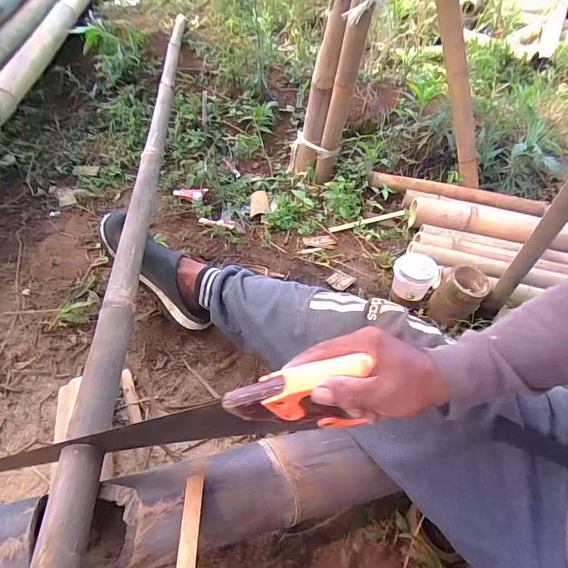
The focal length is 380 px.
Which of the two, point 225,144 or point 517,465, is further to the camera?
point 225,144

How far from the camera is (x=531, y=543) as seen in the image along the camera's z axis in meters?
0.323

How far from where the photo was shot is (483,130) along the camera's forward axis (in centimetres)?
106.3

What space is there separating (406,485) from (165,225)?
2.676ft

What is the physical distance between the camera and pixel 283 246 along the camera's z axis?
3.145 ft

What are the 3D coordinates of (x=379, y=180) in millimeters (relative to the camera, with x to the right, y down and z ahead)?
(276, -299, 1105)

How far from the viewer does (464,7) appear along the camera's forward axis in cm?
153.1

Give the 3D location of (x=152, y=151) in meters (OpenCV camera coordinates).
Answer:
(-0.282, -0.283, 0.827)

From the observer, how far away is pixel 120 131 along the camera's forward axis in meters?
1.240

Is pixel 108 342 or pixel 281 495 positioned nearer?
pixel 281 495

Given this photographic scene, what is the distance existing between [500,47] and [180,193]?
4.576 ft

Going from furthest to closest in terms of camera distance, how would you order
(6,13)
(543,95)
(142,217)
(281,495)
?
1. (543,95)
2. (6,13)
3. (142,217)
4. (281,495)

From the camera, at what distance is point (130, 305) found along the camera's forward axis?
547 mm

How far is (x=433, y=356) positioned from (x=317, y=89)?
0.874m

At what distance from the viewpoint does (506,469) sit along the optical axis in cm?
35.7

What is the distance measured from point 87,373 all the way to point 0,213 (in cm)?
73.0

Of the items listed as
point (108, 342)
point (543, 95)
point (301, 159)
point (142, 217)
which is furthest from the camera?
point (543, 95)

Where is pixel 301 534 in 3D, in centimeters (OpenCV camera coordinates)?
(2.4, 33.3, 49.7)

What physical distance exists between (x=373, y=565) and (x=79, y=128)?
1.417 metres

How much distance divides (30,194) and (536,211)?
4.478 feet

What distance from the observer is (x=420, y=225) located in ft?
3.311

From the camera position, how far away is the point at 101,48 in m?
1.334

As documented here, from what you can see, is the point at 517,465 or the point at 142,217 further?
the point at 142,217
